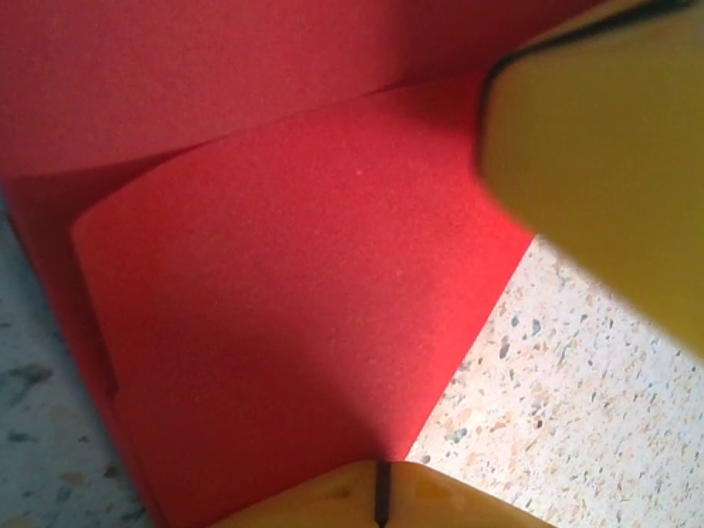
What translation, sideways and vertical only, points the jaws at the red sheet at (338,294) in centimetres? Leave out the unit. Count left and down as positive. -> [1, -4]
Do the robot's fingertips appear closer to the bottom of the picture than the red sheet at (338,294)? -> yes
